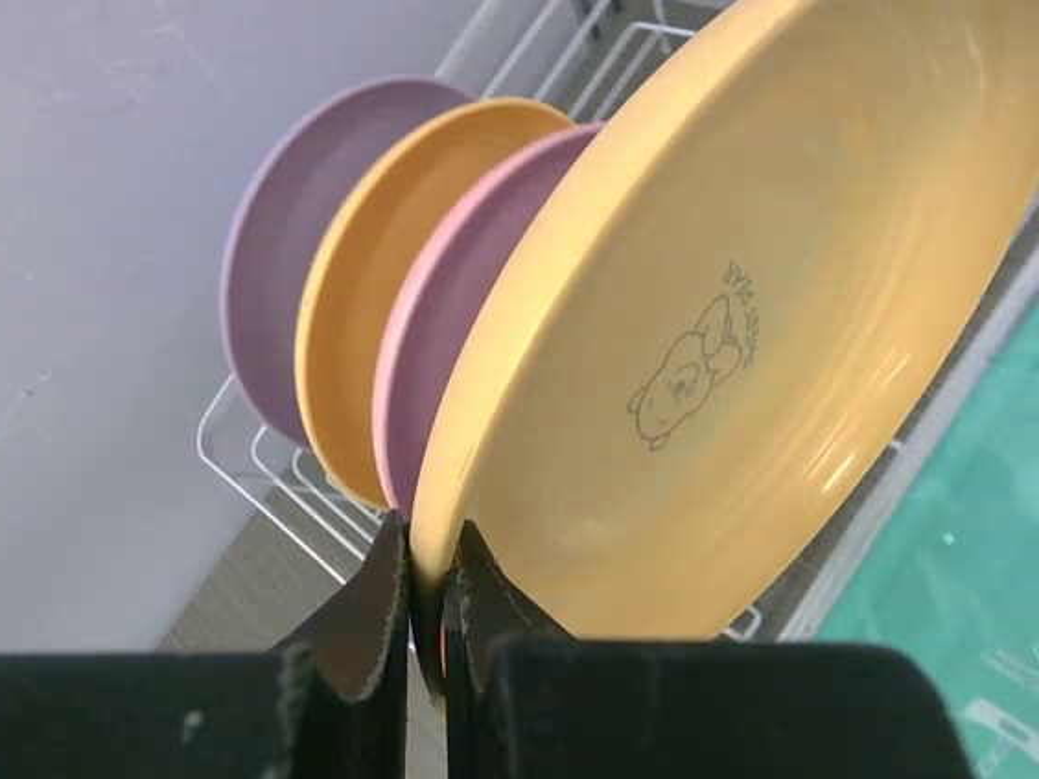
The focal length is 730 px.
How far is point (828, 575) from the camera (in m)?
0.330
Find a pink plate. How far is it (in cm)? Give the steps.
Location: (452, 277)
Edges: (376, 461), (530, 146)
Size in pixels = sqrt((530 - 376)^2 + (461 - 146)^2) = 351 px
Actual size ≈ 12.7 cm
Distance from the camera = focal length * actual size / size in pixels = 730 * 12.7 / 351 = 26.4 cm
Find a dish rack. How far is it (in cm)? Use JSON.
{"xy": [583, 54], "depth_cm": 49.3}
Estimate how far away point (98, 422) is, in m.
0.428
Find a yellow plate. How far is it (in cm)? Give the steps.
Location: (382, 225)
Edges: (315, 450), (486, 99)
Size in pixels = sqrt((486 - 315)^2 + (450 - 99)^2) = 390 px
Actual size ≈ 16.1 cm
Distance from the camera = focal length * actual size / size in pixels = 730 * 16.1 / 390 = 30.1 cm
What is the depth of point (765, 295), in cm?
18.5
